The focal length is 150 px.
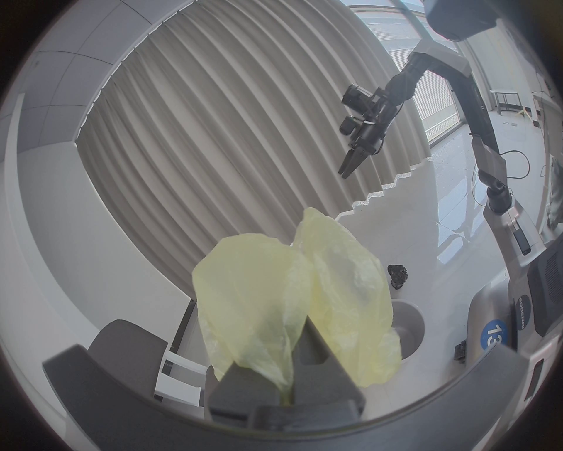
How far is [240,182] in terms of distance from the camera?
1.290 m

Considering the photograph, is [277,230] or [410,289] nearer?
[410,289]

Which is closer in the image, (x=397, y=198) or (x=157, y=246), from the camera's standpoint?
(x=397, y=198)

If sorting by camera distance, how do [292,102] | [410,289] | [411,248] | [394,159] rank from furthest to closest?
[394,159]
[292,102]
[411,248]
[410,289]

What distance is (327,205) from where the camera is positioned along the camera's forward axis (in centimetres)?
139.5

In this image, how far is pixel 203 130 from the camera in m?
1.087

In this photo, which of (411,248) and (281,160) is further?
(281,160)

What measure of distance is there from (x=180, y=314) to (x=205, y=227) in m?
1.173

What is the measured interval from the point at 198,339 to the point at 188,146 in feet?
5.992

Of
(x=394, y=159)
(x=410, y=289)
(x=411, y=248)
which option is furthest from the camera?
(x=394, y=159)

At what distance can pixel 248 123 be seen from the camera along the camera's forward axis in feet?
3.434

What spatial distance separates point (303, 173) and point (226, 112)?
32.63 inches

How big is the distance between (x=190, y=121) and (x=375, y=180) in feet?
5.860

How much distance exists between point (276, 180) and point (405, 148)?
4.629ft

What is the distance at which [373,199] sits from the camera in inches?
53.75

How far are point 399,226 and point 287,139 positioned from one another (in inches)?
42.86

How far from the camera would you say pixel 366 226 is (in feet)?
3.780

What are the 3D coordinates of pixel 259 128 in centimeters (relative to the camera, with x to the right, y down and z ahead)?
(-17.6, -80.0, 111.0)

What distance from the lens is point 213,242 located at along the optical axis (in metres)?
1.480

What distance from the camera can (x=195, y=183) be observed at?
1207 mm

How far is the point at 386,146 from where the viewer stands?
120.0cm

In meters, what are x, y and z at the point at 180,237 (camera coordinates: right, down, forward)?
(-1.058, 0.114, 1.426)

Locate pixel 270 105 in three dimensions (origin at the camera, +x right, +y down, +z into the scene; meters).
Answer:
(-0.082, -0.982, 1.030)
